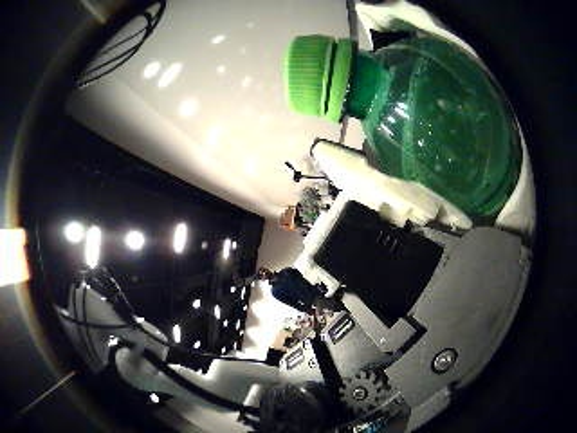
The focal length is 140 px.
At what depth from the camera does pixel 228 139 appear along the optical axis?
1.038m

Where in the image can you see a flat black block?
[383, 257]

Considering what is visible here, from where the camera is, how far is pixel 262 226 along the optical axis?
7.136 m

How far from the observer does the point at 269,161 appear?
131.6 cm

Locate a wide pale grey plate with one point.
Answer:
(469, 298)

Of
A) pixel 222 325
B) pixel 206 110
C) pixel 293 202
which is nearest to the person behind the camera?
pixel 206 110

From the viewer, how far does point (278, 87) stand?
51.9 cm

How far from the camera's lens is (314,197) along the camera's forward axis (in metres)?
1.674

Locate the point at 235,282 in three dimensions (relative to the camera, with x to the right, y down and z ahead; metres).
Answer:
(-2.220, 2.892, 5.177)

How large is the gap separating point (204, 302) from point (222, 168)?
4674 mm

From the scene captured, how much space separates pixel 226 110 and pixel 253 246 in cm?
636.1

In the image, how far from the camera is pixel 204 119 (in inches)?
31.22

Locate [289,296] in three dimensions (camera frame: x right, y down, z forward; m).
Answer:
(0.010, 1.166, 1.746)

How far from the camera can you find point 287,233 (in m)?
6.806

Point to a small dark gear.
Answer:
(361,392)

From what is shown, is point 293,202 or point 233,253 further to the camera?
point 233,253

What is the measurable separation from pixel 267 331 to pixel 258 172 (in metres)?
7.710

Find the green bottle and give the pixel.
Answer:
[442, 118]

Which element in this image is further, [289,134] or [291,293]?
[291,293]

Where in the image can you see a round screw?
(442, 361)

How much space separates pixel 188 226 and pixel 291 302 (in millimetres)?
3328

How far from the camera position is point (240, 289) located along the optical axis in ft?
19.059
